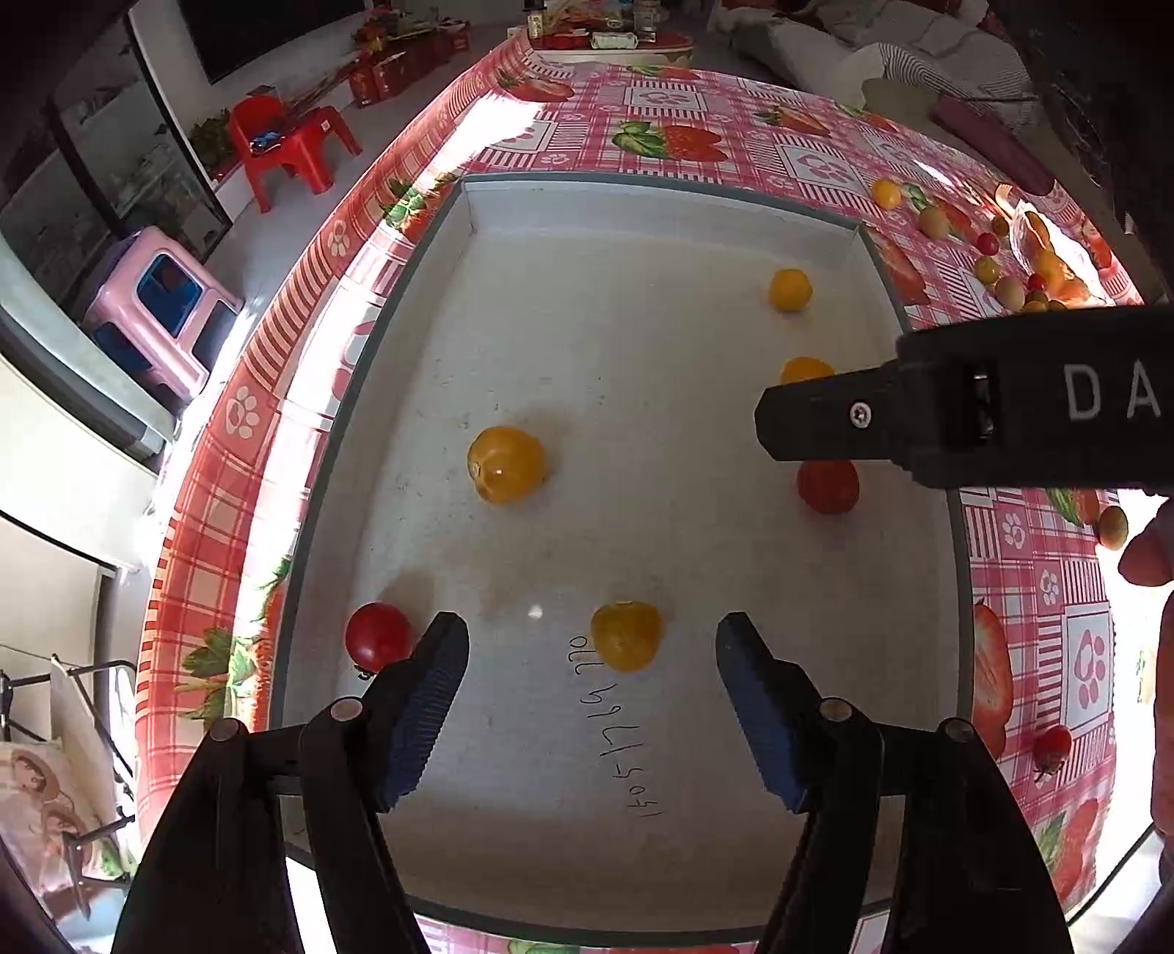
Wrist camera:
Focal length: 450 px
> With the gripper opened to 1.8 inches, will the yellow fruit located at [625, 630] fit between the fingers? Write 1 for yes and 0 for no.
1
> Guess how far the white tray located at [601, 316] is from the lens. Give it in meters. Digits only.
0.181
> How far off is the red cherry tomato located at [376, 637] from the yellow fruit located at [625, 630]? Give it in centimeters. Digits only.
7.4
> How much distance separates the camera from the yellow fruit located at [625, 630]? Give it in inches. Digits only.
4.7
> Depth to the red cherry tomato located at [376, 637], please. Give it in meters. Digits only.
0.121
